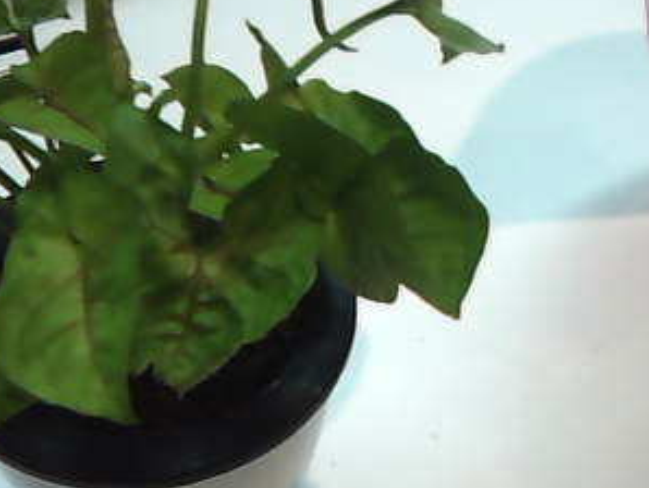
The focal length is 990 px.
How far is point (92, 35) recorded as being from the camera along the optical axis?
0.842 ft

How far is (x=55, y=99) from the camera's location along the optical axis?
0.254 metres

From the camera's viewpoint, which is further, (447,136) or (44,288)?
(447,136)

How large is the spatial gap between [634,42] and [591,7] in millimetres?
44

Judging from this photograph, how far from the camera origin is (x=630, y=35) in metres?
0.648

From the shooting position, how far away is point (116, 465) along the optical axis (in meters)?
0.277

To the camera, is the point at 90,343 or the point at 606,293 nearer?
the point at 90,343

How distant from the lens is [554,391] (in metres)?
0.453

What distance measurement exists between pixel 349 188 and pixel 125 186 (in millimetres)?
54

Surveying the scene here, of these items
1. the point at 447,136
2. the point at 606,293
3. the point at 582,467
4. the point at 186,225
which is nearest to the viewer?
the point at 186,225

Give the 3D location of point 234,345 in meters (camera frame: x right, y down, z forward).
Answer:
(-0.020, 0.023, 0.220)

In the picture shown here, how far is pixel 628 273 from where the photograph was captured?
1.660 ft

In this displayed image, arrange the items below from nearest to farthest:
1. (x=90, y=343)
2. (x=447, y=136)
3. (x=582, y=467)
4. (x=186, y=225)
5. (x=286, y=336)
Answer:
1. (x=90, y=343)
2. (x=186, y=225)
3. (x=286, y=336)
4. (x=582, y=467)
5. (x=447, y=136)

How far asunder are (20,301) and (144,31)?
442mm

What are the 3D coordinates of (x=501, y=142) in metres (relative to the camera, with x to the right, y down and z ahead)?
(0.103, -0.059, 0.571)

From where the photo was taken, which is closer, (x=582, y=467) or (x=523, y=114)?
(x=582, y=467)

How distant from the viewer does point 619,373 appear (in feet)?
1.513

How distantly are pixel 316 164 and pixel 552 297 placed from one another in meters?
0.278

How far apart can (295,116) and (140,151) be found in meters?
0.037

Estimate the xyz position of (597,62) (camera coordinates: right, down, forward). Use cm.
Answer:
(17.4, -11.5, 62.8)

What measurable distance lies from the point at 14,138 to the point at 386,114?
0.092 meters

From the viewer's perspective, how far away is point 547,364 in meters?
0.464

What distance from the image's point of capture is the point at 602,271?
505mm
